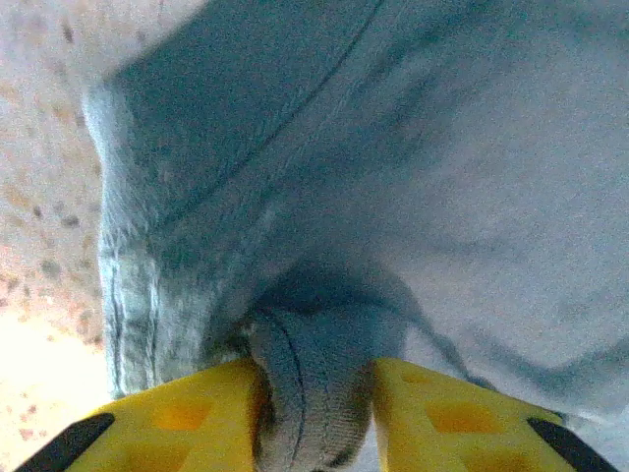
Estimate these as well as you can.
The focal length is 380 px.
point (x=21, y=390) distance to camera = 8.3 centimetres
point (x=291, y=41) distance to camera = 7.5 centimetres
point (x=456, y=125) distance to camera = 9.6 centimetres
